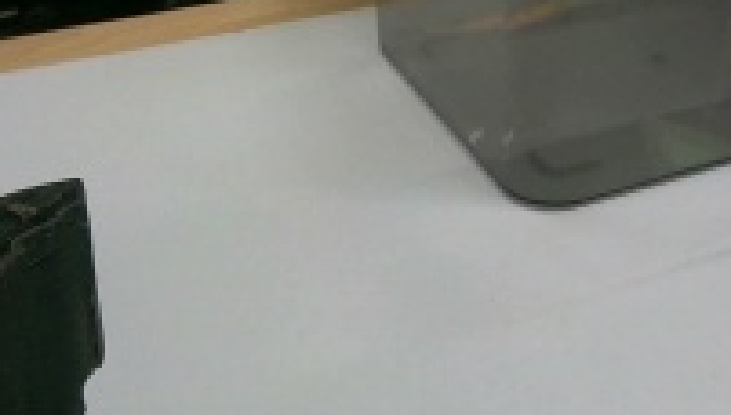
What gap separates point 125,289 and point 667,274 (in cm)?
17.1

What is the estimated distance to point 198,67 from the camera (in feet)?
1.247

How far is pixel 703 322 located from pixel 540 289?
48 millimetres

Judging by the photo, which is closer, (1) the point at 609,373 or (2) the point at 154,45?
(1) the point at 609,373

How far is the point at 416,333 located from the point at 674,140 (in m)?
0.117

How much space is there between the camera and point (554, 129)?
253mm

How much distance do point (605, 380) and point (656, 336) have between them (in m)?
0.024

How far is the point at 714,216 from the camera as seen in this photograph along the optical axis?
0.262 metres

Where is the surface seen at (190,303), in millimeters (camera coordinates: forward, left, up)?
(248, 53, -30)

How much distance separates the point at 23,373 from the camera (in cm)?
7.8

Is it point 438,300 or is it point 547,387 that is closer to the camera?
point 547,387

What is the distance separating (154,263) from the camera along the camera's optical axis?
0.866 feet

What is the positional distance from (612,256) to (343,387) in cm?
9.8

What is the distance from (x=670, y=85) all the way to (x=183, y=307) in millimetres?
172

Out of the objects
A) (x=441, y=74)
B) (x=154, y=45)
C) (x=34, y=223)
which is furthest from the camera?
(x=154, y=45)

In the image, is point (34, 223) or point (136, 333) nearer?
point (34, 223)

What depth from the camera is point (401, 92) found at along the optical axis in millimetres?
347

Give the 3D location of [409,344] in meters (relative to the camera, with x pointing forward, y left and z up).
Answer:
(0.226, -0.013, -0.039)

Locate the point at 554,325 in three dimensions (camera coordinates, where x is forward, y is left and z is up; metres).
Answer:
(0.228, -0.055, -0.034)

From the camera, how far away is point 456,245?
260mm

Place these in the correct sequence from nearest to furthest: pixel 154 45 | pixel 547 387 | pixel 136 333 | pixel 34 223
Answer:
1. pixel 34 223
2. pixel 547 387
3. pixel 136 333
4. pixel 154 45

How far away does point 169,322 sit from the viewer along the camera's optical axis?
241 millimetres

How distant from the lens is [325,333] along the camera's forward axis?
0.232 meters
